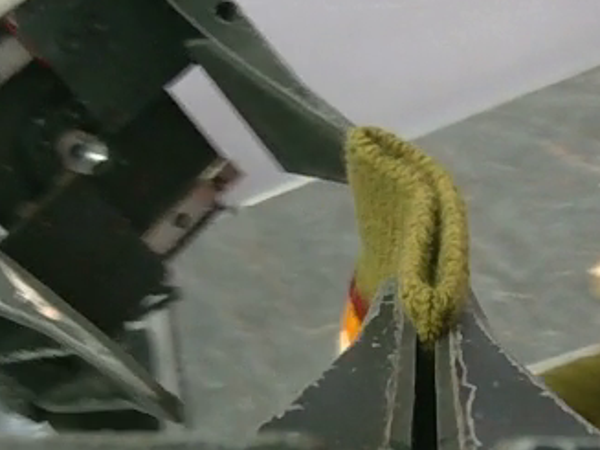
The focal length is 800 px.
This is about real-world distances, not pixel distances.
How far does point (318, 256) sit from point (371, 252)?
1.722 ft

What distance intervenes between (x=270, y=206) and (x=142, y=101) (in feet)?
1.644

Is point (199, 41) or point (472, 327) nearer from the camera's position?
point (472, 327)

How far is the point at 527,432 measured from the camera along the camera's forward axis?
76 mm

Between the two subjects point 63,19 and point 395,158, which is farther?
point 63,19

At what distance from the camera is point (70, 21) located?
26.9cm

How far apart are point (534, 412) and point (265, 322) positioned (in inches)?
22.61

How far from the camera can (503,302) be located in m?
0.576

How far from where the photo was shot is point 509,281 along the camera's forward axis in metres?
0.593

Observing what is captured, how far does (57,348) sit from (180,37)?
0.110 metres

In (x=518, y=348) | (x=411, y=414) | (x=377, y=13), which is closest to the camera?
(x=411, y=414)

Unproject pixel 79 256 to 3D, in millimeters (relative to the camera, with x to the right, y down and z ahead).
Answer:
(-70, 10, 278)

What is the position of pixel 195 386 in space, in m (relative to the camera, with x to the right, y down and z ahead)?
(-0.074, 0.121, 0.620)

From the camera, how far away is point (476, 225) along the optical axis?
0.659m

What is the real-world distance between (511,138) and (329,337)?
278 millimetres

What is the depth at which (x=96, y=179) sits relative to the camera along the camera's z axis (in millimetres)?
285

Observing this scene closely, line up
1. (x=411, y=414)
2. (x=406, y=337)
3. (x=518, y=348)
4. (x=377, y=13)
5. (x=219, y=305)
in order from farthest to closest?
(x=377, y=13), (x=219, y=305), (x=518, y=348), (x=406, y=337), (x=411, y=414)

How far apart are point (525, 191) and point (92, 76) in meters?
0.475

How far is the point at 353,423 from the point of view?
0.265ft

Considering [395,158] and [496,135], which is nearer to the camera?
[395,158]

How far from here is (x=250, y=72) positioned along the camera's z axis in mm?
260

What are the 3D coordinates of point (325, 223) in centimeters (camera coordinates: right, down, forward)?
(2.7, -0.2, 73.1)

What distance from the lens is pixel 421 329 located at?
112 millimetres
